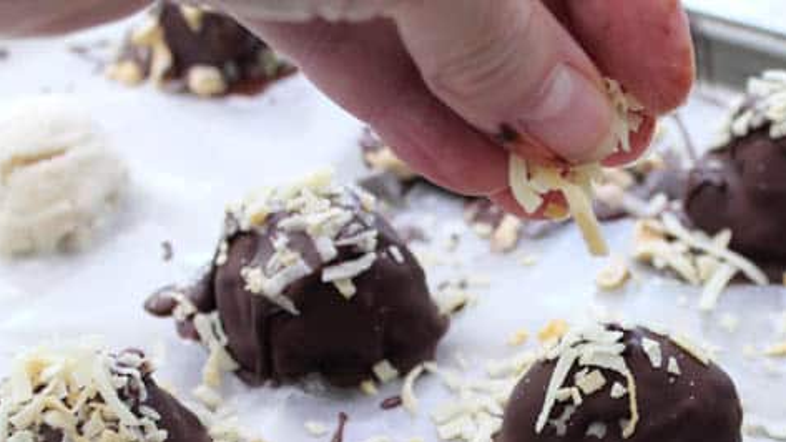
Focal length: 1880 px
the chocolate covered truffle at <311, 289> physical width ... 4 cm.
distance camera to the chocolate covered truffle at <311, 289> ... 28 cm.
